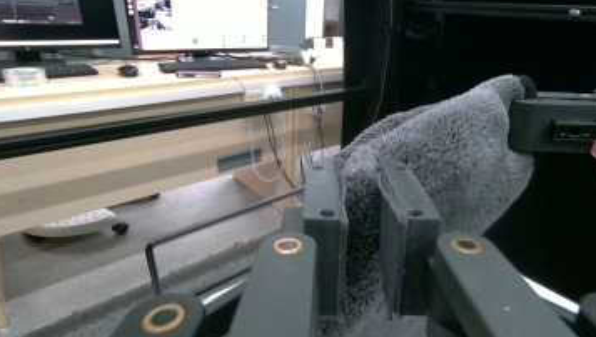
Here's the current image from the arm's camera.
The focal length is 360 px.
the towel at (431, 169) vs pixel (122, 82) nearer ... towel at (431, 169)
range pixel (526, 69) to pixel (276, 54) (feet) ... 4
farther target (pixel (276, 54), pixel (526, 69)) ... pixel (276, 54)
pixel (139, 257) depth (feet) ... 5
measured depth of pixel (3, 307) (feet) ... 4
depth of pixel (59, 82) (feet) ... 4
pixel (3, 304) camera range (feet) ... 4
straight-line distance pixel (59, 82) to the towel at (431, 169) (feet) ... 4
